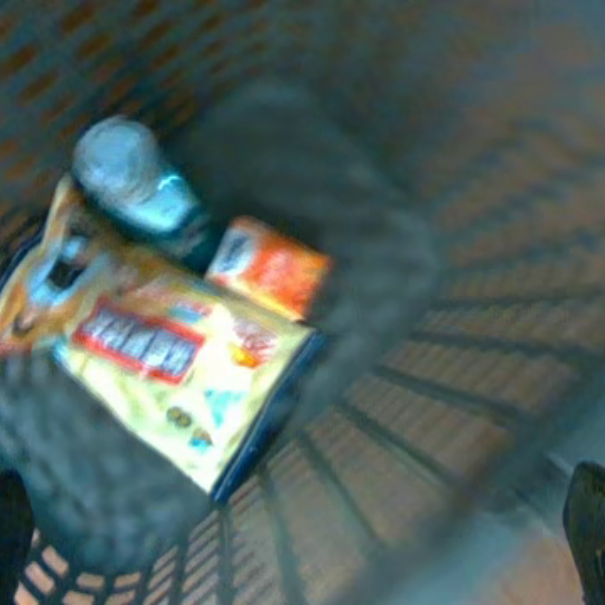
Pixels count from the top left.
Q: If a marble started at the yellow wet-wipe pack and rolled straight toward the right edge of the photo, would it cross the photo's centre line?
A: yes
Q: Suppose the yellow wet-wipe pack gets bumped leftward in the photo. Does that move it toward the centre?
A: no
